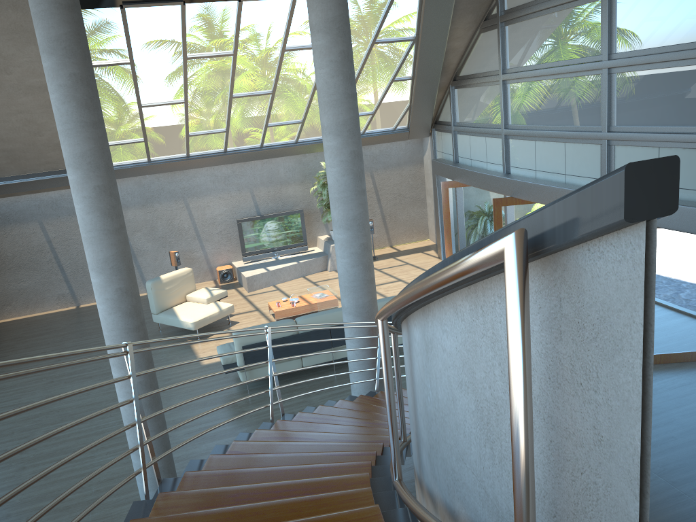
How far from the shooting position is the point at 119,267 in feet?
17.6

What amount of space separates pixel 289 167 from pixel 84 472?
888 cm

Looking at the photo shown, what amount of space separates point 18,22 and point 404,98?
7085 millimetres

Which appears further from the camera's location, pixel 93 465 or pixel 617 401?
pixel 93 465

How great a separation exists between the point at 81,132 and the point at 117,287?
4.45 feet

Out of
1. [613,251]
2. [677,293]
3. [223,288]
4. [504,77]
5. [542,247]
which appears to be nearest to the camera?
[613,251]

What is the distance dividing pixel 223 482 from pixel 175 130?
30.5 ft

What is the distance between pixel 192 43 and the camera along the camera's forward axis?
882 centimetres

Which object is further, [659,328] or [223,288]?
[223,288]

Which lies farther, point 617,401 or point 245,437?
point 245,437

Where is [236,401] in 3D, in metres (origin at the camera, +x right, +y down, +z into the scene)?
(-0.77, 0.96, 4.13)

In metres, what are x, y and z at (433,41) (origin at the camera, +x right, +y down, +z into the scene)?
(1.47, -3.75, 10.28)

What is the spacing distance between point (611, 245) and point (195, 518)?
1998 mm

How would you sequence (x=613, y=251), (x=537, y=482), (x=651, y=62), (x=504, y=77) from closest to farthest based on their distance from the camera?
(x=613, y=251) → (x=537, y=482) → (x=651, y=62) → (x=504, y=77)

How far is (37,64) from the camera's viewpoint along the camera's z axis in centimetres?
848

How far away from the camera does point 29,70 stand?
856 centimetres

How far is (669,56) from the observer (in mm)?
6636

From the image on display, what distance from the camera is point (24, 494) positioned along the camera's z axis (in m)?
6.59

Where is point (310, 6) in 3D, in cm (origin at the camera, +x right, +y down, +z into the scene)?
(-35, -233, 553)

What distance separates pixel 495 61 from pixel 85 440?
333 inches

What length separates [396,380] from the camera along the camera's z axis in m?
3.55

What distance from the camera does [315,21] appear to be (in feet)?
18.1

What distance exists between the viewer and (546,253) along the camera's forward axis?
1092mm
